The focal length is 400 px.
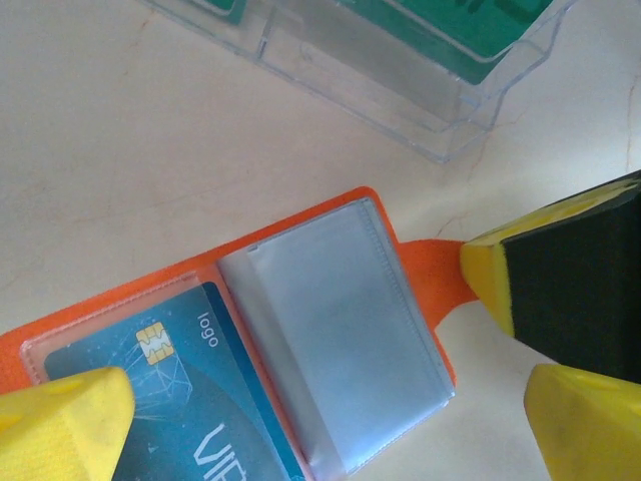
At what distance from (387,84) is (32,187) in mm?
152

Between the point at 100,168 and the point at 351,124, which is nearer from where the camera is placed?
the point at 100,168

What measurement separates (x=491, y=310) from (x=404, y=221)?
0.056 metres

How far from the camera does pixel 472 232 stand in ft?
0.636

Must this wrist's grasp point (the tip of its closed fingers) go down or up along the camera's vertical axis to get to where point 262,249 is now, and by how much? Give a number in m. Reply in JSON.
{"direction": "up", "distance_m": 0.031}

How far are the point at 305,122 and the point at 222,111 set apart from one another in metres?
0.035

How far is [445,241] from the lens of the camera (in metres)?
0.188

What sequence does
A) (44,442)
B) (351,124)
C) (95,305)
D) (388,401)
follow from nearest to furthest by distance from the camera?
1. (44,442)
2. (95,305)
3. (388,401)
4. (351,124)

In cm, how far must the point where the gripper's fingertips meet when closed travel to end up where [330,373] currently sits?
5.8

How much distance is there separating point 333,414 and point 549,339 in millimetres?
80

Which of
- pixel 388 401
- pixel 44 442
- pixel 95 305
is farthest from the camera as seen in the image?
pixel 388 401

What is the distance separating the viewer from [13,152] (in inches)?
5.33

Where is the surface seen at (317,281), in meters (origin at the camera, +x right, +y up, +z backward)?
(-0.001, -0.016, -0.154)

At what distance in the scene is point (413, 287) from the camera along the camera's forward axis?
0.588 ft

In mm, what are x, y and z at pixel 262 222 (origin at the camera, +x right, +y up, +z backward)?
(-24, 7, -161)

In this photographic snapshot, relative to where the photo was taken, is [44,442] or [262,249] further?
[262,249]

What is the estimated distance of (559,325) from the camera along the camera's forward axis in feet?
0.403

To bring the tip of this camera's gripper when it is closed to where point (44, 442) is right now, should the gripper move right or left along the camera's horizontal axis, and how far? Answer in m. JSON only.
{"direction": "left", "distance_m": 0.050}

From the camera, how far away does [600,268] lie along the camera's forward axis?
0.108 meters

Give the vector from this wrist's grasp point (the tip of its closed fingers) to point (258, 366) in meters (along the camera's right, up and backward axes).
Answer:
(-0.024, -0.010, -0.048)

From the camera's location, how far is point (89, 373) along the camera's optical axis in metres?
0.087

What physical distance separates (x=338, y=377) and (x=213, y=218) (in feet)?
0.256

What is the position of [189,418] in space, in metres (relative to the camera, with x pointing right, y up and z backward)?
(-0.042, -0.058, -0.126)

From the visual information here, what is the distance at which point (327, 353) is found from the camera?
15.0 centimetres

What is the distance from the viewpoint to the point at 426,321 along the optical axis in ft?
0.556

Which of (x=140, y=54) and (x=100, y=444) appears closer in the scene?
(x=100, y=444)

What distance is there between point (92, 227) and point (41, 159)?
2.9 cm
